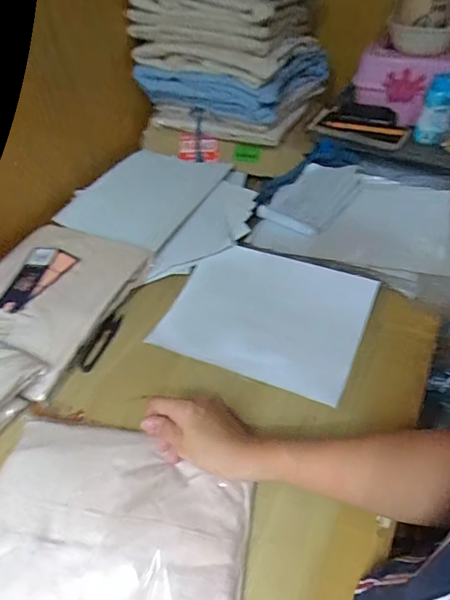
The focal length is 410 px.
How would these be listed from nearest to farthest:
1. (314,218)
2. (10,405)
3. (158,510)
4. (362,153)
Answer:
1. (158,510)
2. (10,405)
3. (314,218)
4. (362,153)

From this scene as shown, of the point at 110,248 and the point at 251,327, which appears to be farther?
the point at 110,248

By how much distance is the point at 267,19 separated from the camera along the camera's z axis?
2.102 feet

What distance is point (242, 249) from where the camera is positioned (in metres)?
0.618

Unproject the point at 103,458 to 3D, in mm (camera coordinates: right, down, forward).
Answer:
(-119, 156, 398)

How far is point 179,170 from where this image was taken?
81.6cm

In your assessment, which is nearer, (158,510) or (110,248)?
(158,510)

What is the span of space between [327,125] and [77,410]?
0.653 meters

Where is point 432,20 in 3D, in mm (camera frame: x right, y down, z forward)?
(328, -437, 681)

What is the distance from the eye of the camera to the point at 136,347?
522 mm

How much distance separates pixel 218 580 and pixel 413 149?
73.1 centimetres

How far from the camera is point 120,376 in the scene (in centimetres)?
50.0

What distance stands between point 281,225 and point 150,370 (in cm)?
32.4

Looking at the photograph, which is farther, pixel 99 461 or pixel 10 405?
pixel 10 405

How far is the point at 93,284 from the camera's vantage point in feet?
1.862

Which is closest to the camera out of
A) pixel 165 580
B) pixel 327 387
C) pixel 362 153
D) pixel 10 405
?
pixel 165 580

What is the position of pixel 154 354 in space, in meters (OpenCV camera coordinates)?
(-0.087, 0.068, 0.509)

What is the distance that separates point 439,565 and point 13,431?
41.4 cm

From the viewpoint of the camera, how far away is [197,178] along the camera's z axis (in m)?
0.811

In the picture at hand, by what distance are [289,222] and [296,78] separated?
335 mm

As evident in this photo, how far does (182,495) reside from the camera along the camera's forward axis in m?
0.372

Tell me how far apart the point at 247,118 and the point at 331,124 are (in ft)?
0.541

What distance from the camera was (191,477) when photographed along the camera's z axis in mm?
386
